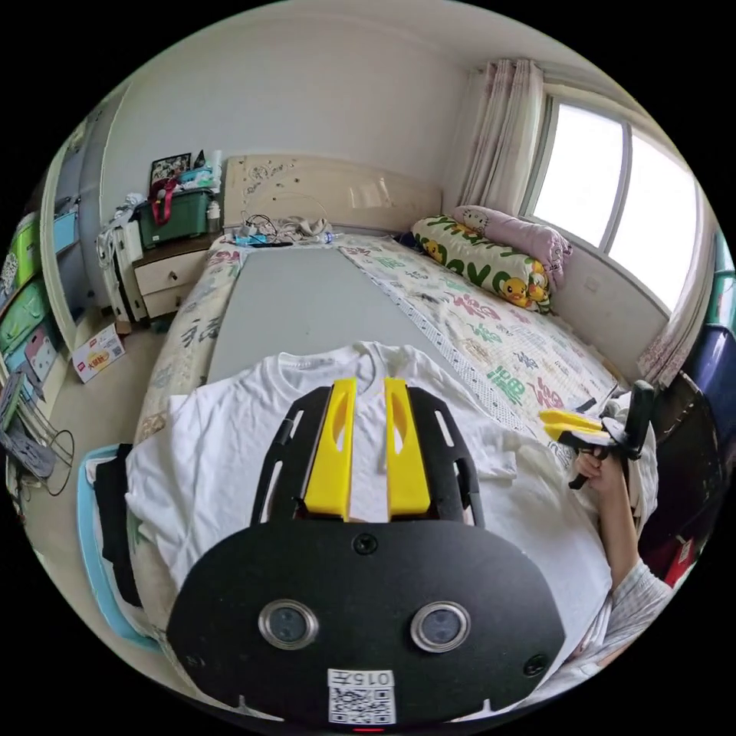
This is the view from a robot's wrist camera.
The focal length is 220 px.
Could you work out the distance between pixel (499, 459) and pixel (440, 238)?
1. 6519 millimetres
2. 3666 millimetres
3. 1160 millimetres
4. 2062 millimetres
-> 4
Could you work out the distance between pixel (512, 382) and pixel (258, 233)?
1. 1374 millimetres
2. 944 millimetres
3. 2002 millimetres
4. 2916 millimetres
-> 3
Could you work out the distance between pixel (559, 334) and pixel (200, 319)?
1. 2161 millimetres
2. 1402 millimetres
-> 1
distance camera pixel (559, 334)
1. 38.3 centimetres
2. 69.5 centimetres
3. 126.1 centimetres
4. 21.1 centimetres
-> 3
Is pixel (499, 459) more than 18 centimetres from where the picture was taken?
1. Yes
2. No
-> 1
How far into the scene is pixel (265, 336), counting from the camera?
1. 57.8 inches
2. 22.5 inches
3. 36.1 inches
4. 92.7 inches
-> 2
